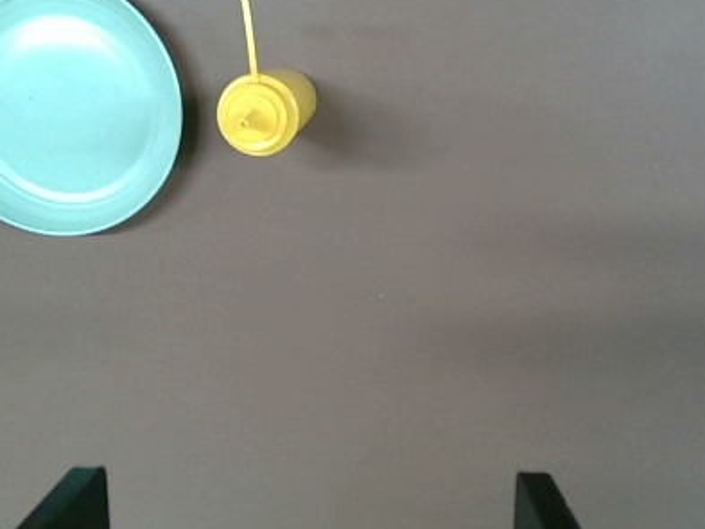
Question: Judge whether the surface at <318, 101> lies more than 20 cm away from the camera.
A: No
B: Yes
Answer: B: Yes

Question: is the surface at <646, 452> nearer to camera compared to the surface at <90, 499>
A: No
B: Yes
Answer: A: No

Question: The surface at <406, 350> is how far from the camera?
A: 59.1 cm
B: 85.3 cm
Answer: A: 59.1 cm

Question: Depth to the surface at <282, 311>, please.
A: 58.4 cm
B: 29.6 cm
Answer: A: 58.4 cm

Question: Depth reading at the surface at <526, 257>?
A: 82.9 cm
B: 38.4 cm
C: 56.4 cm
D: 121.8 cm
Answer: C: 56.4 cm

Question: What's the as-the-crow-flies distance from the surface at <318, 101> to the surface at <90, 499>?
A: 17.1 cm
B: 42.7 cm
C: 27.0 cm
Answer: B: 42.7 cm

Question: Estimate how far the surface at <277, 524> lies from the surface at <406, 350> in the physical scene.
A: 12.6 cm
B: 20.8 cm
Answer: B: 20.8 cm

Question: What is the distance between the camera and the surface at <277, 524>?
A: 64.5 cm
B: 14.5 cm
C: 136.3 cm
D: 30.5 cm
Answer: A: 64.5 cm

